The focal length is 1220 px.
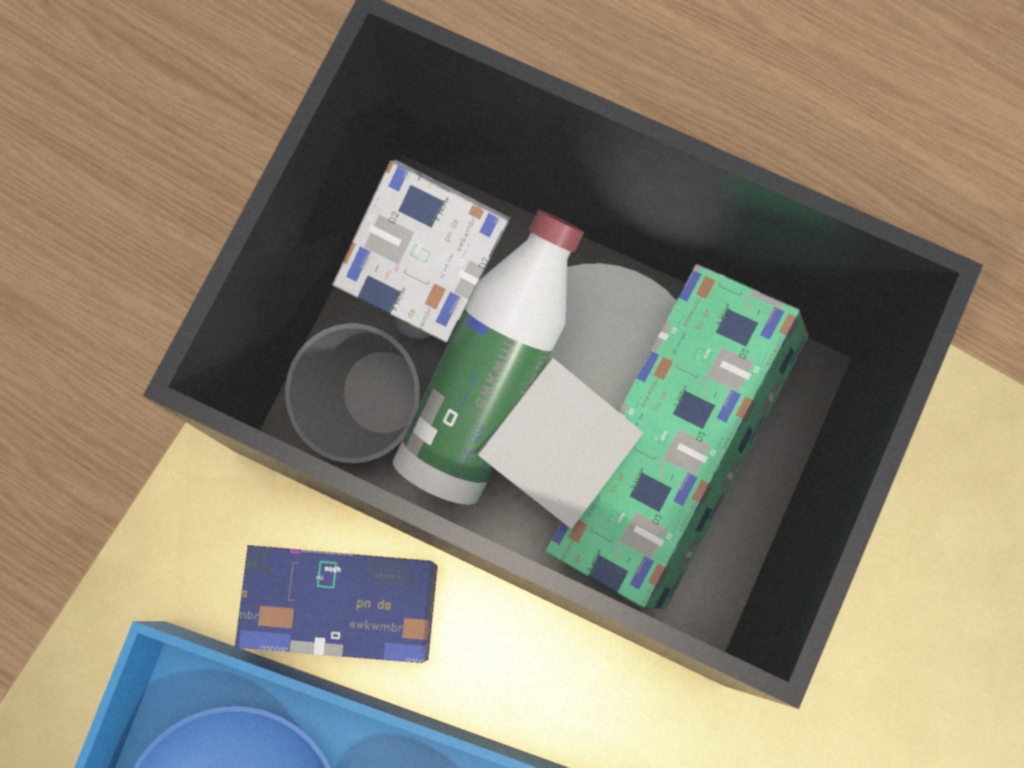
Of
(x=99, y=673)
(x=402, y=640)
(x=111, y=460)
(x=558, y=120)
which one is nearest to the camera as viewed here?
(x=558, y=120)

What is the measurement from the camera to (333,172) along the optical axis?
767mm

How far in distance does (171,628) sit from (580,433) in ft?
1.012

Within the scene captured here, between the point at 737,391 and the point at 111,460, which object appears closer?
the point at 737,391

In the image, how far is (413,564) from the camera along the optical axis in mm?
784

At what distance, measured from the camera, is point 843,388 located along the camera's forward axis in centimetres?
85.5

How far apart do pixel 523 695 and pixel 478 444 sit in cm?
21.4

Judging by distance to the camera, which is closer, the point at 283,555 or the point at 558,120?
the point at 558,120

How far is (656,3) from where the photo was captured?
1716 mm

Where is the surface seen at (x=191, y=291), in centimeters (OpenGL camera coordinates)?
(-42.9, 12.4, -163.7)

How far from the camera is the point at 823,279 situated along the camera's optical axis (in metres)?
0.765

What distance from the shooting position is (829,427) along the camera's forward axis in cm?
83.9

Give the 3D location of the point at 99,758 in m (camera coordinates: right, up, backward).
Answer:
(-0.264, -0.240, -0.783)

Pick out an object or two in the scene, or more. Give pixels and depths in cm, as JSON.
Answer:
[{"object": "bottle", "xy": [489, 363], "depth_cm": 70.9}]

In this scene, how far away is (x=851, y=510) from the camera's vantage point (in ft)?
2.174

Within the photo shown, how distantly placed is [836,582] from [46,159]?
1375mm

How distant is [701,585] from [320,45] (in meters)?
1.124

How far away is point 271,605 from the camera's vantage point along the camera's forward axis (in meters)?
0.779
